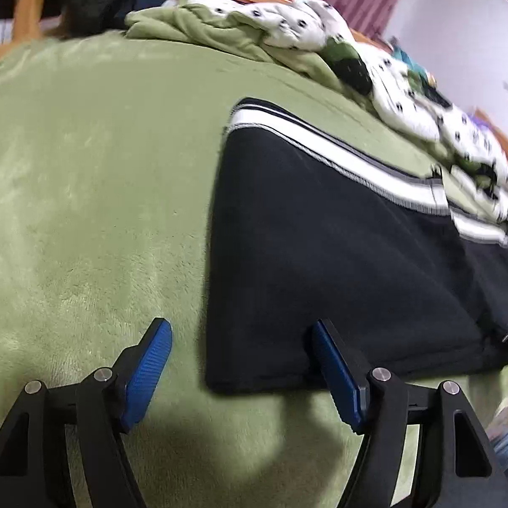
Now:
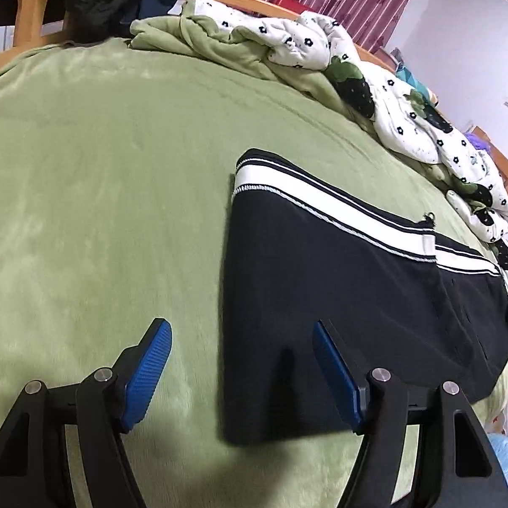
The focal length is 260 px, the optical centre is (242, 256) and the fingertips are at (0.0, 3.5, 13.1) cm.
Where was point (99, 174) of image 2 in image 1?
[91, 138]
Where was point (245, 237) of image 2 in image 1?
[239, 169]
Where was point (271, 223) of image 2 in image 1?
[267, 160]
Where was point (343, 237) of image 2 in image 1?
[346, 183]
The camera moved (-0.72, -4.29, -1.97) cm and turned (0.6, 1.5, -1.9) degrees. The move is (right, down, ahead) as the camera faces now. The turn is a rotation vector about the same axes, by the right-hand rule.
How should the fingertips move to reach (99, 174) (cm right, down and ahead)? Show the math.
Match in image 1: (91, 138)
Lens distortion: too large to triangulate
Estimated depth ≈ 20.3 cm
Right of the camera ≈ -13.1 cm
Down from the camera ≈ -7.5 cm
Offset = (right, down, depth) - fingertips = (-13.1, -7.5, 20.3) - (0.0, 3.5, 13.1) = (-13.1, -11.0, 7.2) cm
Between the fingers? no
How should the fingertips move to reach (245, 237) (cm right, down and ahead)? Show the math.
Match in image 1: (239, 169)
Lens distortion: small
With the camera's turn undone = (239, 169) rotated by (-0.6, -1.5, 1.9) degrees = (235, 172)
Disparity in y = 172 - 237 = -65 px
Pixels from centre = 172 - 256 = -84 px
Depth = (focal length × move down - pixels from centre × move ahead) / disparity = (260 × (-4.29) - (-84) × (-1.97)) / (-65) = (-1115.4 - 165.48) / (-65) = -1280.88 / (-65) = 19.7 cm
Right of the camera = (x - centre x) × depth / focal length = (245 - 242) × 19.7 / 260 = 0.2 cm
Down from the camera = (y - centre y) × depth / focal length = (237 - 256) × 19.7 / 260 = -1.4 cm
Offset = (right, down, depth) - fingertips = (0.2, -1.4, 19.7) - (0.0, 3.5, 13.1) = (0.2, -4.9, 6.6) cm
Between the fingers? no
